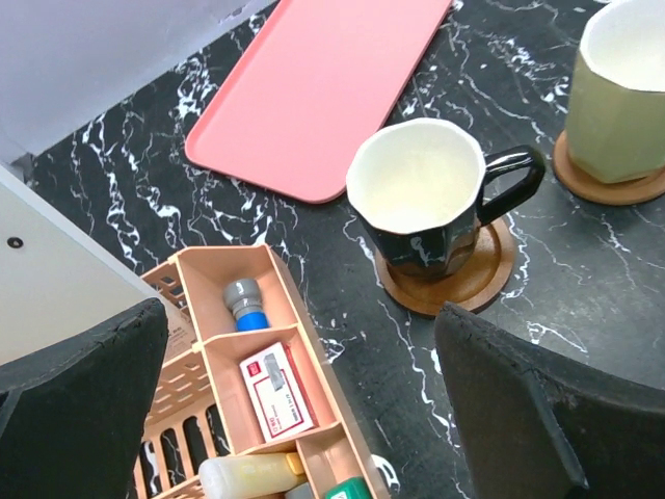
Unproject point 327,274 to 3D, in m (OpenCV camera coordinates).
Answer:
(-0.005, 0.023, 0.404)

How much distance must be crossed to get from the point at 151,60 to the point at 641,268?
618mm

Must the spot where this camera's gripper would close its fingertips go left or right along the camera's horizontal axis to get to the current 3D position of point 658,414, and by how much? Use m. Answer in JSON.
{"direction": "right", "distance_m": 0.052}

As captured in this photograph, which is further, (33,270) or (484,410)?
(33,270)

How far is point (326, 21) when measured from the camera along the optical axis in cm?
54.6

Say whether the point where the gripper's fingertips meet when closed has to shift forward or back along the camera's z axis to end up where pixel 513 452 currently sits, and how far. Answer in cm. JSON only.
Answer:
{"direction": "back", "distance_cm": 5.3}

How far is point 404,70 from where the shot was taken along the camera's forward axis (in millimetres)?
473

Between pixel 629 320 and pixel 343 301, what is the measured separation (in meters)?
0.207

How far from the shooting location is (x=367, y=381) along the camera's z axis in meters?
0.353

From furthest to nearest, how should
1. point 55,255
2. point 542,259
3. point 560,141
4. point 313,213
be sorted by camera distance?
point 313,213, point 560,141, point 542,259, point 55,255

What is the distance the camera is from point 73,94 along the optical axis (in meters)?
0.603

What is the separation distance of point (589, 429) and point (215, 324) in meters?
0.307

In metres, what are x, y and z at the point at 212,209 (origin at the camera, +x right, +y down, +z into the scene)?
(-0.130, -0.043, 0.477)

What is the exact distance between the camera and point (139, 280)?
307 mm

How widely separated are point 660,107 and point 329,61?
1.114ft

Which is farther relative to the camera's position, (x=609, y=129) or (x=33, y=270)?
(x=609, y=129)

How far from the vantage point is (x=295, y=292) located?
0.393m

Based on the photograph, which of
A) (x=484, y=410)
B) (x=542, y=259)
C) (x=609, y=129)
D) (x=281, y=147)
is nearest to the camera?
(x=484, y=410)

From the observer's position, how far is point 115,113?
0.605 m

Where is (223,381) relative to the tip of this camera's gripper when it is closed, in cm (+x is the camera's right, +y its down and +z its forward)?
(-6.5, 7.2, 15.8)

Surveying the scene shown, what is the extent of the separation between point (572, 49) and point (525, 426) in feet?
1.450

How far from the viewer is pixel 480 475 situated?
4.40 inches

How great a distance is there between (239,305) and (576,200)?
28.7cm

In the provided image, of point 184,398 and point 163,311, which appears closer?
point 163,311

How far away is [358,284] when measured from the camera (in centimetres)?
39.0

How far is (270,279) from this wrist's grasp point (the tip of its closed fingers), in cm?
26.8

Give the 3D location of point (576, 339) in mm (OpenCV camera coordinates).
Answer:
(171, 63, 323)
